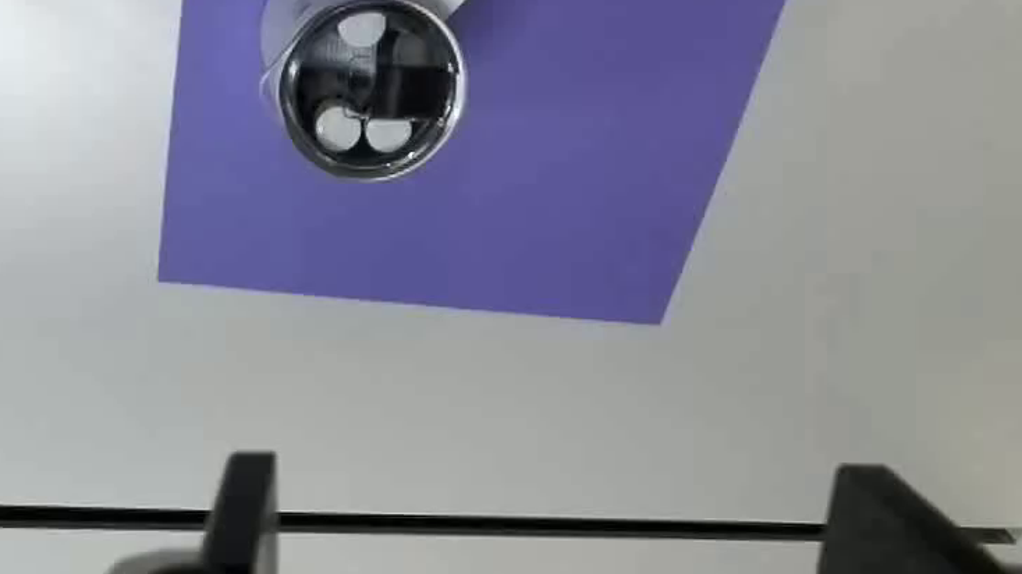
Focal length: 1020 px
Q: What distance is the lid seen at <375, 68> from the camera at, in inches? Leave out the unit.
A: 18.1
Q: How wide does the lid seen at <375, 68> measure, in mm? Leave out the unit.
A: 82
